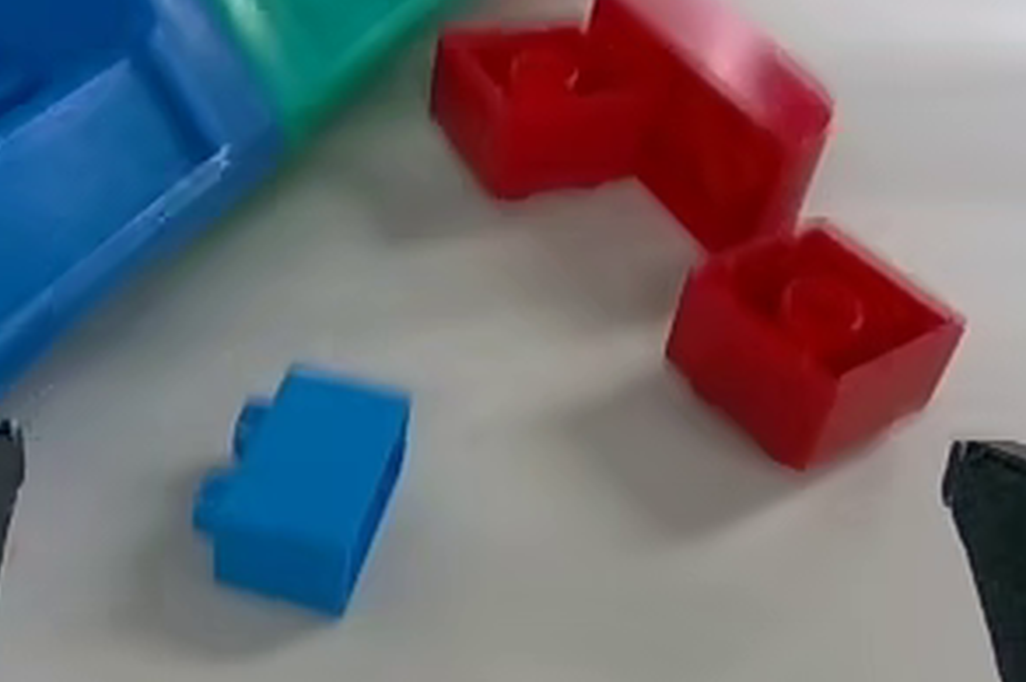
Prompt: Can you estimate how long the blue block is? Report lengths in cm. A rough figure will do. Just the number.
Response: 3

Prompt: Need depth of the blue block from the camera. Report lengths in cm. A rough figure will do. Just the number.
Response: 19

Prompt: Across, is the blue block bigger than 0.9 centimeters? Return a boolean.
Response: true

